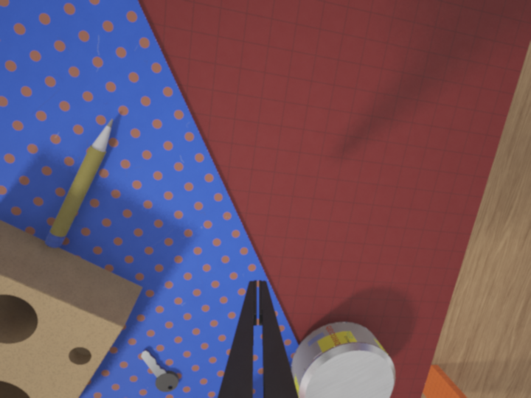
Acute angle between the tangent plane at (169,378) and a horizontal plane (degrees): 1
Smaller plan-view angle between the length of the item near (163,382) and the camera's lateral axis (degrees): 56
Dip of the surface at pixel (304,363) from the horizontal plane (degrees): 89
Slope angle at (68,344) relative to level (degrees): 0
